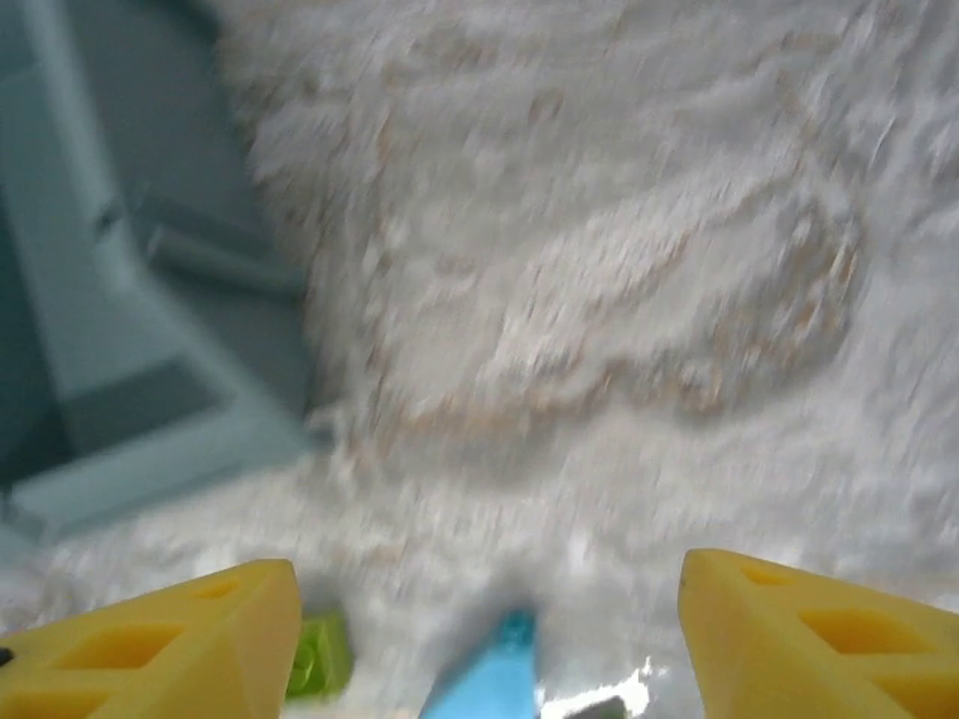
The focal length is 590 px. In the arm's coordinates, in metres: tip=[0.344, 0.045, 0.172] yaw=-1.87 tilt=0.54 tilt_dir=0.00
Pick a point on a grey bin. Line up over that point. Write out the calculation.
Grey bin: at (155, 358)
Spot straight below the gripper: (551, 468)
Offset right in the image ≈ -0.187 m
Offset up in the image ≈ 0.052 m
Image right, in the arm's axes = (cos(yaw), sin(yaw)) = (cos(-1.87), sin(-1.87)) = (-0.295, -0.956)
Image up, in the arm's axes = (-sin(yaw), cos(yaw)) = (0.956, -0.295)
Move = offset right × image right + offset up × image up = -0.187 × (-0.295, -0.956) + 0.052 × (0.956, -0.295) = (0.105, 0.163) m
Target = tip + move = (0.344, 0.045) + (0.105, 0.163) = (0.449, 0.208) m
Distance to move = √(0.105² + 0.163²) = 0.194 m
Lined up before moving (within 0.02 m)? 0.194 ≥ 0.02, so no
